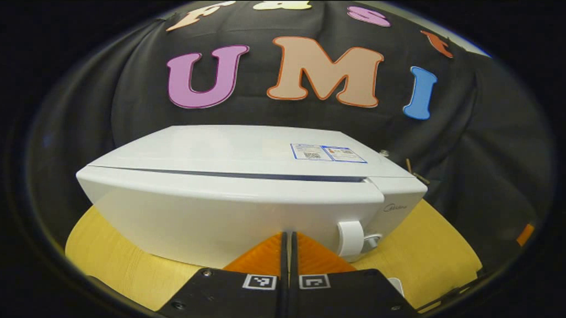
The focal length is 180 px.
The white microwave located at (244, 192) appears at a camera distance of 5 in.
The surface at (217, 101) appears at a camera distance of 20 in.
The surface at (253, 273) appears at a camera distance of 3 in.
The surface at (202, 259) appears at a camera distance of 7 in.
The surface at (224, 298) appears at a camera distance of 2 in.
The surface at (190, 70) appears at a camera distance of 18 in.
